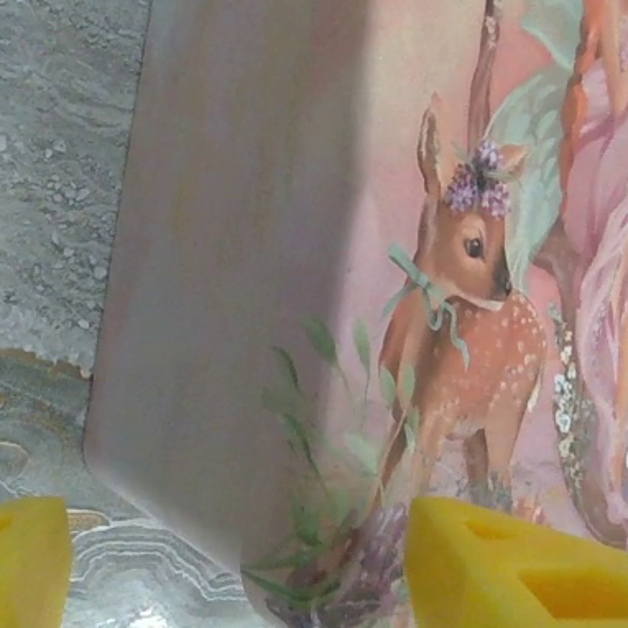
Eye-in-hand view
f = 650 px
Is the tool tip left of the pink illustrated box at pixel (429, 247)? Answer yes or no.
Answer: yes
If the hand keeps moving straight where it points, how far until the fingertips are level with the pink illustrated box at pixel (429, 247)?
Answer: 1.0 in along the approach axis.
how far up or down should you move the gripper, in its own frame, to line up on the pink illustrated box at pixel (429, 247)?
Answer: Move the gripper 1.3 in up.
